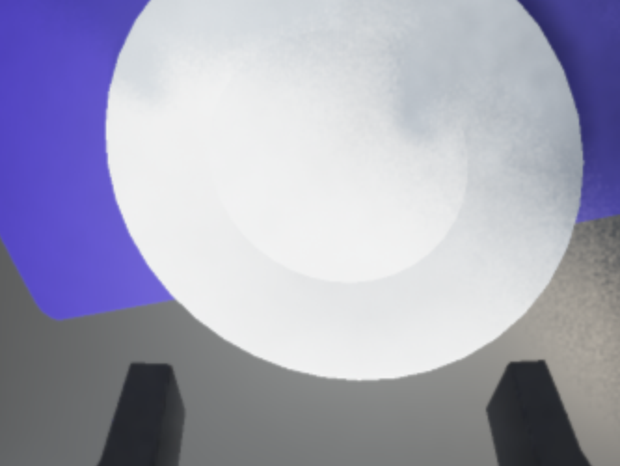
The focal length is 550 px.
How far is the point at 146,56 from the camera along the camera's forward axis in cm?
17.6

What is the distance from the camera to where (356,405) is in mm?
240

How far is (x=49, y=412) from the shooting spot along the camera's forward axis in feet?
1.04

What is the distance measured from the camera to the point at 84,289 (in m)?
0.26

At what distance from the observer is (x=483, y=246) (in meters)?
0.18

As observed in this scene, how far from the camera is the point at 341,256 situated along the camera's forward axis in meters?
0.20

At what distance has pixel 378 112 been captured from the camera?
0.579 feet

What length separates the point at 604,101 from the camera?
0.515 feet
